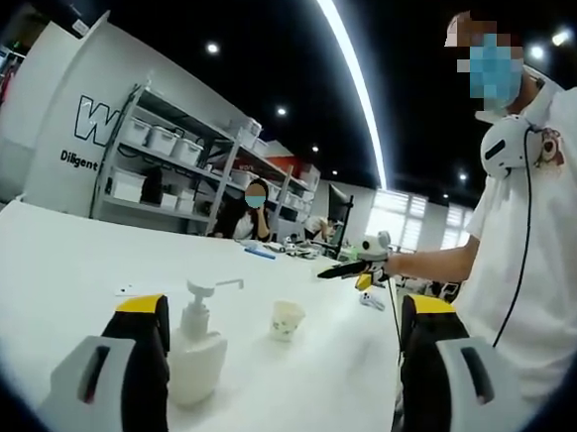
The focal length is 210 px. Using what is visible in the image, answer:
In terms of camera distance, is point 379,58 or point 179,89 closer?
point 379,58

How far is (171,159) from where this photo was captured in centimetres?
186.9

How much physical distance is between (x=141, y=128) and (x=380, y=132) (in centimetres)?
363.1

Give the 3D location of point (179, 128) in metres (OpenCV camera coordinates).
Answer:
(-1.451, -1.162, 2.359)

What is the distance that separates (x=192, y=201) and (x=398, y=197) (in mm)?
5572

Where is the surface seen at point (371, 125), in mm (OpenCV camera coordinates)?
(1177, -1273, 2611)

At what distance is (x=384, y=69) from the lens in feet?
6.152

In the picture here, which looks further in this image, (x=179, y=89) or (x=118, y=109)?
(x=179, y=89)

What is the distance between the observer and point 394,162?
4.290 metres

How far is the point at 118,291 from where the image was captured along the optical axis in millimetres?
338

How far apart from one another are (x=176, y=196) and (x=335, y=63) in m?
2.562

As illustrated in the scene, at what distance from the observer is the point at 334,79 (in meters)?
2.297

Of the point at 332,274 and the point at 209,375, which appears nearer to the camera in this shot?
the point at 209,375

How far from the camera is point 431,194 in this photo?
16.756 ft

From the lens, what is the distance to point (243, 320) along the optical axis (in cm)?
48.3

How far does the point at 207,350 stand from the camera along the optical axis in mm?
190

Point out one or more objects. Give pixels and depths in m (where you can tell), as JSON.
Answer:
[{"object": "white table", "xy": [54, 268]}, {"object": "cup", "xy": [288, 320], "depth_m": 0.427}, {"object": "bottle", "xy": [198, 351], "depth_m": 0.178}]

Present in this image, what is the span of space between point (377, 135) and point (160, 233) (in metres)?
3.069
